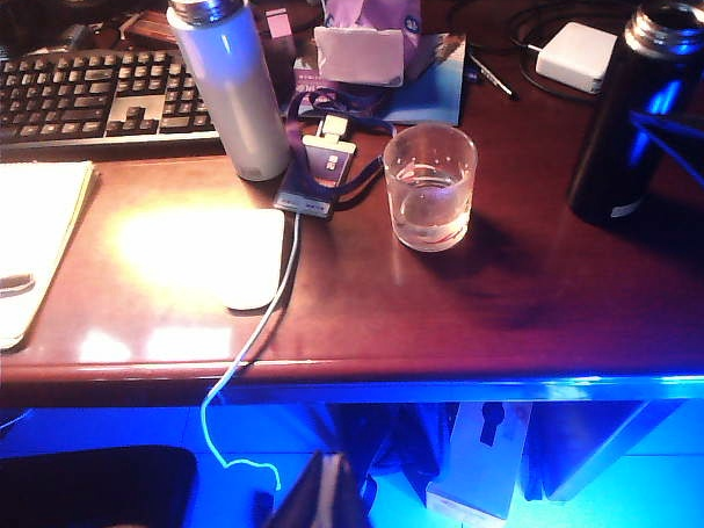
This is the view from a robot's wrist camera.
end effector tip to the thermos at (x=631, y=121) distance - 0.390 metres
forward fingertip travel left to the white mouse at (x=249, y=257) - 0.365 metres
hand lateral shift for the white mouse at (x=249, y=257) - left: 0.118 metres
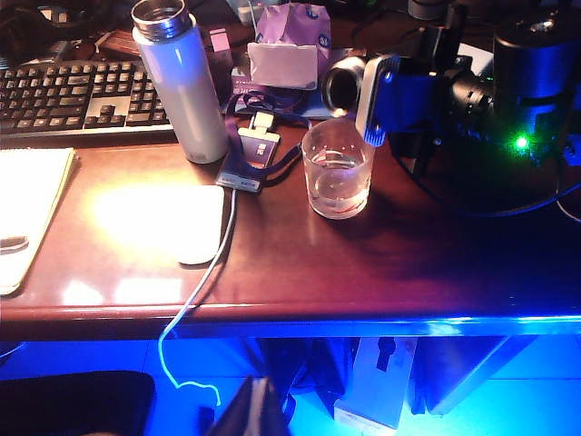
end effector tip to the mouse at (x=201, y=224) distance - 0.413 metres
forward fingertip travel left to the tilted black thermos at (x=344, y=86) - 0.343 metres
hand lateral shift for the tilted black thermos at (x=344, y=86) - right: 0.050 metres
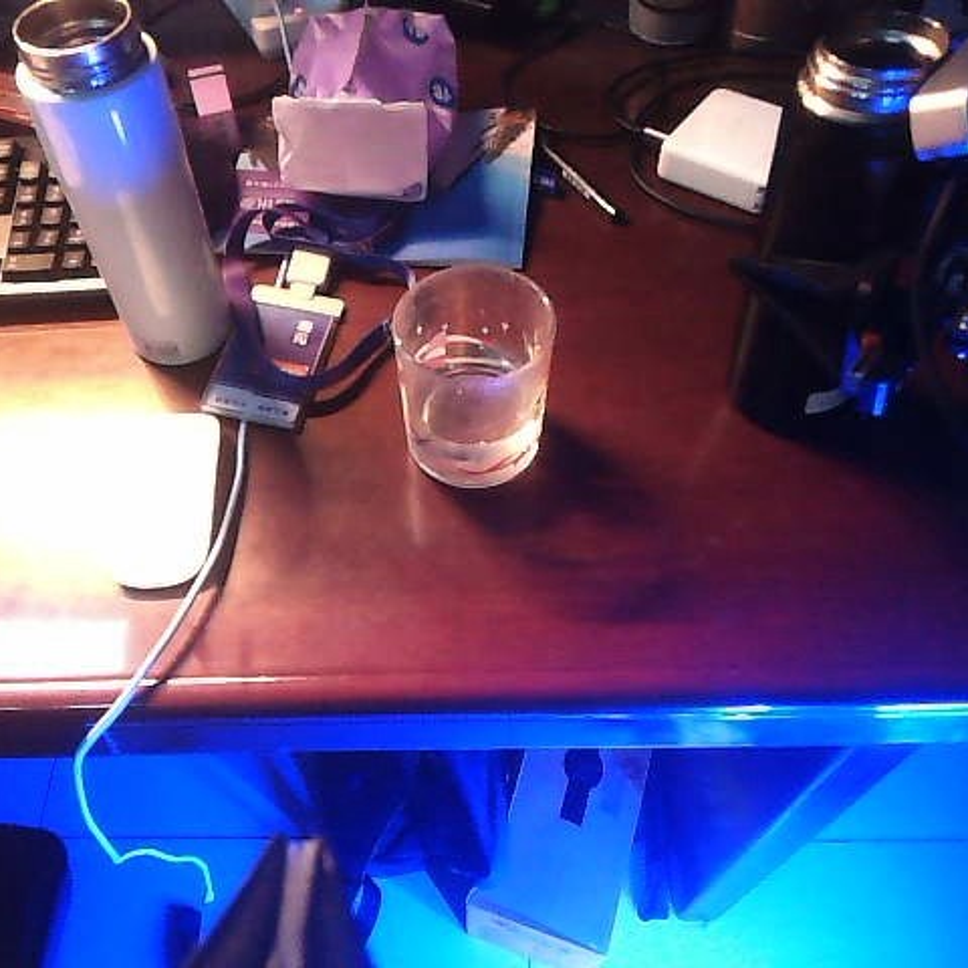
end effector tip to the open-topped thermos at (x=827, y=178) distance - 0.378 metres
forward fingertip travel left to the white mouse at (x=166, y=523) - 0.350 metres
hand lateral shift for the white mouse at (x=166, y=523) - left: 0.112 metres
